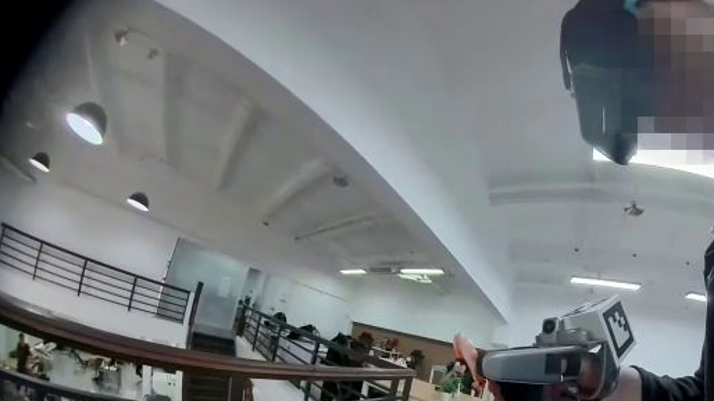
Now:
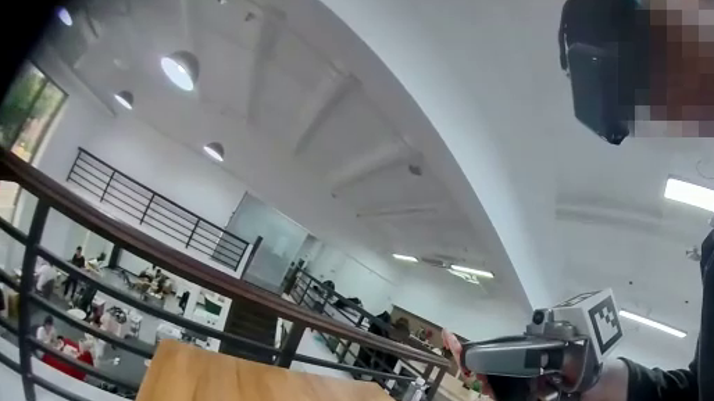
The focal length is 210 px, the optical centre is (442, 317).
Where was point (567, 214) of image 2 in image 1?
[507, 197]
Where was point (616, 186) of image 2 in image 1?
[550, 162]
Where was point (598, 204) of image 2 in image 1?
[535, 182]
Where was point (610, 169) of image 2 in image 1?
[543, 147]
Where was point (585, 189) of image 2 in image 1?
[521, 170]
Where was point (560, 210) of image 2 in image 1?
[499, 194]
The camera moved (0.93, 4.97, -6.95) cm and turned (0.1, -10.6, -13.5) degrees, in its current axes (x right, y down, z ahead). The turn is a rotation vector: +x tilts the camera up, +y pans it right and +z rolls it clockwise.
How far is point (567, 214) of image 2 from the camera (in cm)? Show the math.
Match in image 1: (507, 197)
Lens distortion: too large to triangulate
Depth by eye: about 191.0 cm
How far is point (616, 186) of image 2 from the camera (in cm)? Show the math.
Match in image 1: (550, 162)
Lens distortion: too large to triangulate
Depth by eye: about 132.1 cm
